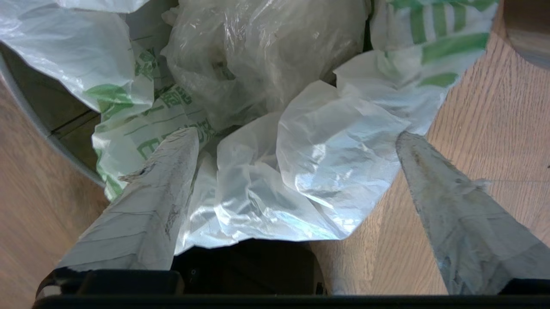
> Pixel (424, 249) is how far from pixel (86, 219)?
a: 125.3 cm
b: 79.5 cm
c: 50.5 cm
b
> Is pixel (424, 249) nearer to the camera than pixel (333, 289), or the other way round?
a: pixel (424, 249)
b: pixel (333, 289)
a
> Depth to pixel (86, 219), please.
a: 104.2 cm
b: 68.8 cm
b
